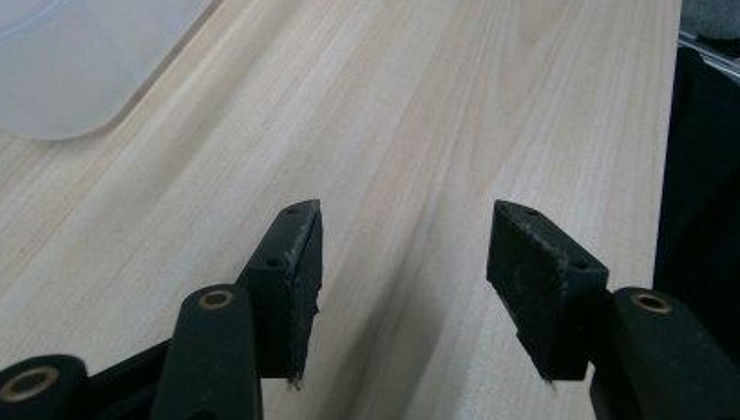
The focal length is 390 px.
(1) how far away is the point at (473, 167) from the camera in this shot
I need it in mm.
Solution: 150
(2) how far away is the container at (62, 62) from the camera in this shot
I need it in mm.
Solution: 104
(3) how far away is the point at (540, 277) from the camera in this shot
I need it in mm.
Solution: 78
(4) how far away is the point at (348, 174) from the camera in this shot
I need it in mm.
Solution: 143
